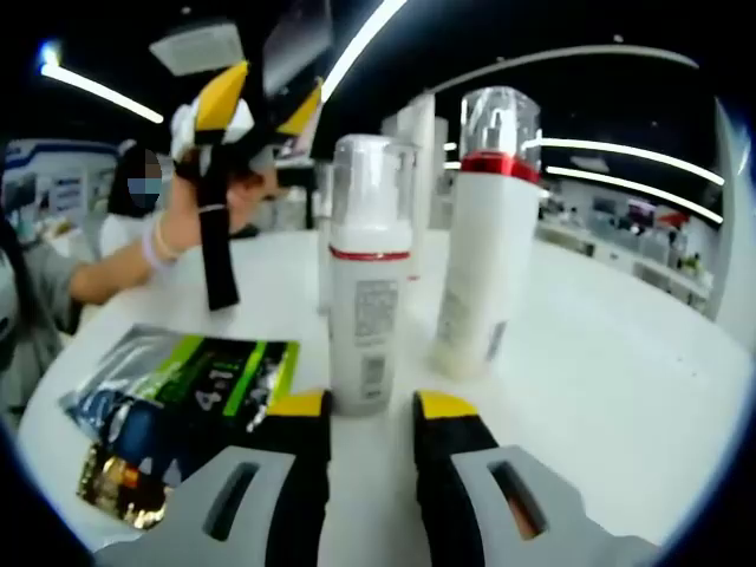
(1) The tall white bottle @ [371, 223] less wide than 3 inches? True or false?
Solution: True
